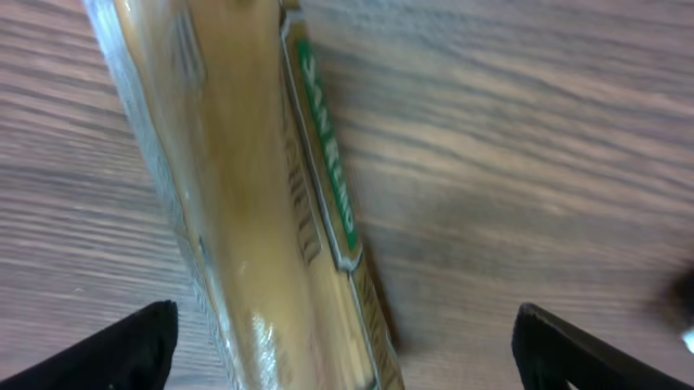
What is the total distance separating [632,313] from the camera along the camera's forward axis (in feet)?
0.558

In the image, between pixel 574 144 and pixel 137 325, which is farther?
pixel 574 144

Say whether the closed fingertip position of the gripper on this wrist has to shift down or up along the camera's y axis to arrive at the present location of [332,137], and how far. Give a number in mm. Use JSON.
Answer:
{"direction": "up", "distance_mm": 56}

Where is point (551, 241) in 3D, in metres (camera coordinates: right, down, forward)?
(0.092, 0.021, 0.155)

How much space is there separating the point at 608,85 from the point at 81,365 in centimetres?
18.1

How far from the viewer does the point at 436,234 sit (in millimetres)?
150

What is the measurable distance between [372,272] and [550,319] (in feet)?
0.270

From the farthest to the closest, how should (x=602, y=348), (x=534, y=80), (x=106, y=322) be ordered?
(x=106, y=322), (x=534, y=80), (x=602, y=348)

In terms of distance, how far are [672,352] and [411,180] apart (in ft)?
0.560

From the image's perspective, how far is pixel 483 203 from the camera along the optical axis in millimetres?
147

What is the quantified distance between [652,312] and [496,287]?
83 millimetres

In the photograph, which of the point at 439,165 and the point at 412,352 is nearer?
the point at 439,165

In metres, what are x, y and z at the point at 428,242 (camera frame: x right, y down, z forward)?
(0.036, 0.021, 0.151)

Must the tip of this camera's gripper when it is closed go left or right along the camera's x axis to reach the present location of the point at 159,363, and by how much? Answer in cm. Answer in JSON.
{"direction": "left", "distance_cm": 4.5}

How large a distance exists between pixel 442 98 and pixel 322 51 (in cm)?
4.8

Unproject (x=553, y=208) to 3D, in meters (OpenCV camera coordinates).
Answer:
(0.090, 0.006, 0.150)

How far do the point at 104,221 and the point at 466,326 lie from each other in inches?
6.49

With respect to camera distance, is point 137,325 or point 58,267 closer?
point 137,325

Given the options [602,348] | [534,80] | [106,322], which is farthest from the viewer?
[106,322]

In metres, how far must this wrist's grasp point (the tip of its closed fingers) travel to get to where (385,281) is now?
0.064

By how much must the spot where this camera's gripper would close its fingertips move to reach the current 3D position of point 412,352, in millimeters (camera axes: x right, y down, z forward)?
(33, 42, 75)

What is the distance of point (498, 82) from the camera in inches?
5.17

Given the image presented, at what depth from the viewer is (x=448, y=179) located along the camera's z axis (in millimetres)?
142

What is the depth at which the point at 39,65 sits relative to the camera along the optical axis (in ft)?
0.394

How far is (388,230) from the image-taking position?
0.486 ft

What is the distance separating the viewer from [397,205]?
145 millimetres

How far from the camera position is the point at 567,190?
5.79 inches
